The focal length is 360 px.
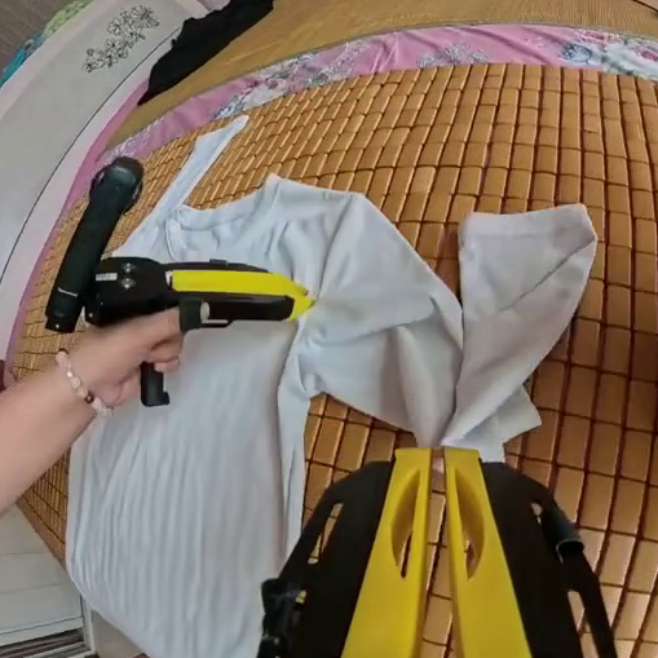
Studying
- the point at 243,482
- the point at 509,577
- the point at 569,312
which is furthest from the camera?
the point at 243,482

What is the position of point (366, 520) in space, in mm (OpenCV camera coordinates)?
(7, 45, 78)

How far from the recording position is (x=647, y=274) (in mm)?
197

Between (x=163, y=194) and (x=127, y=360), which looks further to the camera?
(x=163, y=194)

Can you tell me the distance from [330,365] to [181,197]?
1.279 feet

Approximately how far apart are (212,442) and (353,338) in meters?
0.16

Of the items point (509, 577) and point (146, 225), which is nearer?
point (509, 577)

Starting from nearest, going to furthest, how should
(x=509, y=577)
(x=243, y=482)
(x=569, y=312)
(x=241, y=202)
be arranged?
(x=509, y=577), (x=569, y=312), (x=243, y=482), (x=241, y=202)

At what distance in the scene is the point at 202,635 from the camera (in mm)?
257

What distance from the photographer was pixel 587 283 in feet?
0.71

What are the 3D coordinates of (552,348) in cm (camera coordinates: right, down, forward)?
(14.4, 0.6, 20.8)

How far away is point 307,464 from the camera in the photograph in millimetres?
263

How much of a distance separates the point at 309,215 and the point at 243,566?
31.8 cm

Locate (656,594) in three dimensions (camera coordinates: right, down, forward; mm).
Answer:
(192, 148, 111)

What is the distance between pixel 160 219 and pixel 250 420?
0.37 metres

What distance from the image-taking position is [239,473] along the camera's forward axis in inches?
11.27

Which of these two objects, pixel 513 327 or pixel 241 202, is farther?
pixel 241 202

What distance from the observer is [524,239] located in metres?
0.24

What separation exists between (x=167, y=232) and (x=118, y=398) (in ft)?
0.92

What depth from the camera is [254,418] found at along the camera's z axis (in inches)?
11.71

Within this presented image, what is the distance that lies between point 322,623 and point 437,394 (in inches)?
7.17

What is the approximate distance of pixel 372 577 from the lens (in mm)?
62

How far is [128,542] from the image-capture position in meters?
0.33
